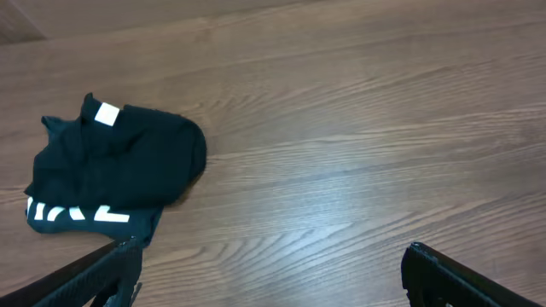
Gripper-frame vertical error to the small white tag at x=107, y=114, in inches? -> It's 2.5 in down in the gripper's frame.
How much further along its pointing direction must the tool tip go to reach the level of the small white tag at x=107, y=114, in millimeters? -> About 347 mm.
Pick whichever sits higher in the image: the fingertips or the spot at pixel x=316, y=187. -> The spot at pixel x=316, y=187 is higher in the image.
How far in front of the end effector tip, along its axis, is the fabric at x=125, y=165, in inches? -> Roughly 12.5 in ahead of the tips.
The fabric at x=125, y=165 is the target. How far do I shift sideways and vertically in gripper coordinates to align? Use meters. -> It's 0.237 m left and 0.139 m down in the gripper's frame.
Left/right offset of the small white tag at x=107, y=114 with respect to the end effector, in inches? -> 10.4 in left, approximately.
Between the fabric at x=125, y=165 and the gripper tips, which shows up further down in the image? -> In the image, the gripper tips appear further down.
